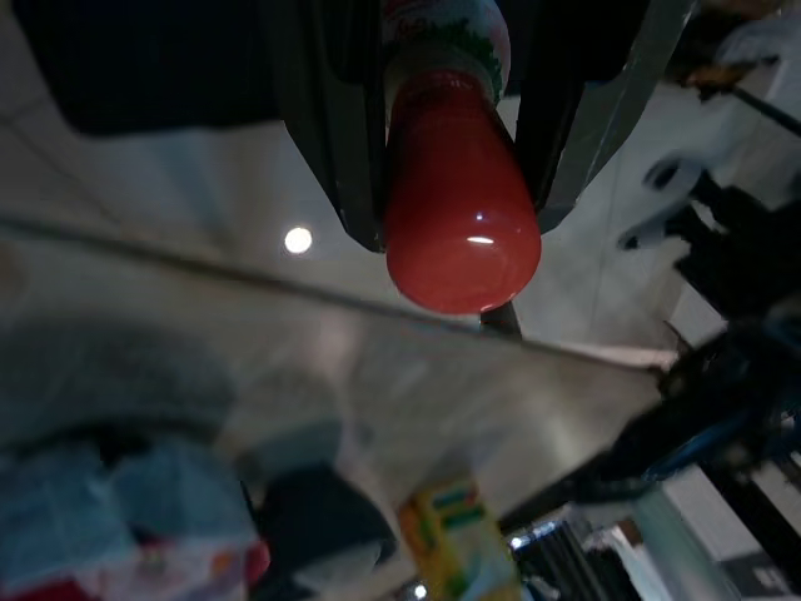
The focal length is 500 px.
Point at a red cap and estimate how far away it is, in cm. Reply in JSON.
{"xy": [459, 222], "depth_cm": 7.2}
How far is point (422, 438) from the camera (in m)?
0.39
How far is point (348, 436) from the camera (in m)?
0.33
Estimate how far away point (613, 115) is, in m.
0.07
